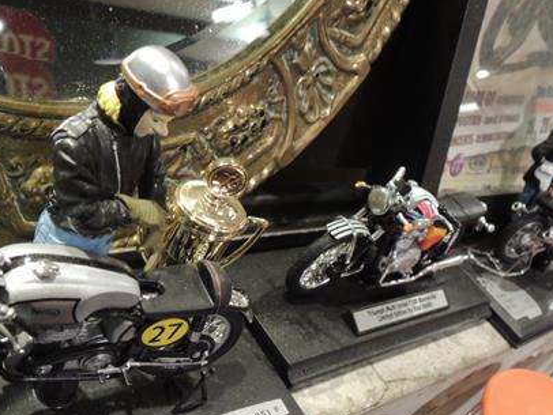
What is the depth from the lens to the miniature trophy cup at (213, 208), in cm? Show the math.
Edges: (241, 166), (146, 267)
Actual size across the view ≈ 7.3 cm
Apparent size = √((241 − 146)² + (267 − 166)²) = 139 px
Focal length ≈ 600 px
Depth = focal length × actual size / apparent size = 600 × 7.3 / 139 = 31.5 cm
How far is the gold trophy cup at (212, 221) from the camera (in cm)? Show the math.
Edges: (240, 165), (146, 268)
Actual size across the view ≈ 7.3 cm
Apparent size = √((240 − 146)² + (268 − 165)²) = 139 px
Depth = focal length × actual size / apparent size = 600 × 7.3 / 139 = 31.5 cm
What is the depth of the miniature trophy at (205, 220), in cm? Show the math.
Edges: (242, 166), (146, 267)
Actual size across the view ≈ 7.3 cm
Apparent size = √((242 − 146)² + (267 − 166)²) = 139 px
Depth = focal length × actual size / apparent size = 600 × 7.3 / 139 = 31.5 cm
